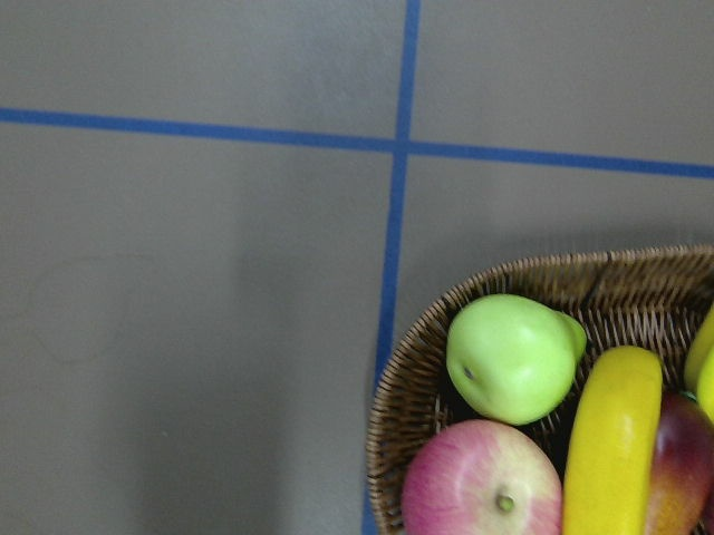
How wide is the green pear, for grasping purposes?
about 7.0 cm
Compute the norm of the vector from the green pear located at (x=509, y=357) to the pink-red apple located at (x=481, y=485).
about 6.5 cm
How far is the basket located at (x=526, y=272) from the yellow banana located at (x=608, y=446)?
about 10.3 cm
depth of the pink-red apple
about 25.5 cm
